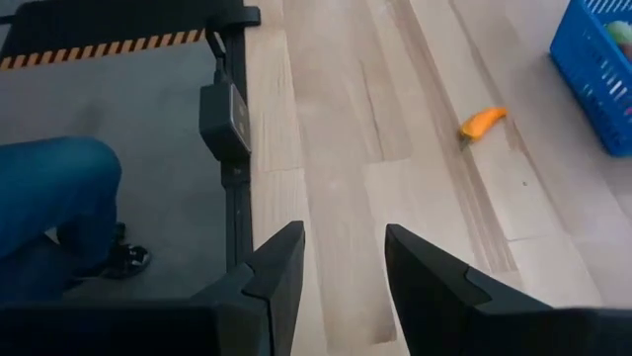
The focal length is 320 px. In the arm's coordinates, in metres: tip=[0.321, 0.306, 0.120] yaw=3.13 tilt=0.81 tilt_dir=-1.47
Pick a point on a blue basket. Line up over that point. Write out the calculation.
Blue basket: pixel (591, 60)
Going straight down, the gripper lands at: (354, 286)
Error right in the image ≈ 0.202 m
Error up in the image ≈ 0.171 m
Image right, in the arm's axes = (cos(yaw), sin(yaw)) = (cos(3.13), sin(3.13)) = (-1.000, 0.012)
Image up, in the arm's axes = (-sin(yaw), cos(yaw)) = (-0.012, -1.000)
Move = error right × image right + error up × image up = 0.202 × (-1.000, 0.012) + 0.171 × (-0.012, -1.000) = (-0.204, -0.169) m
Goal = tip + move = (0.321, 0.306) + (-0.204, -0.169) = (0.117, 0.137) m
Length of the move = √((-0.204)² + (-0.169)²) = 0.265 m
Lined up before moving (within 0.02 m)? 0.265 ≥ 0.02, so no
